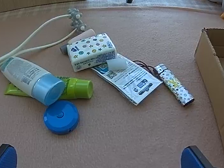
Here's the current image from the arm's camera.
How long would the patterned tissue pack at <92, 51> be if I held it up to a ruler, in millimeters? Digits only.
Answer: 76
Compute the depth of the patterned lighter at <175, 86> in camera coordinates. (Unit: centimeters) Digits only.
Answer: 28.2
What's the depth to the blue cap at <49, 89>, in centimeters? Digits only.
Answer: 25.9
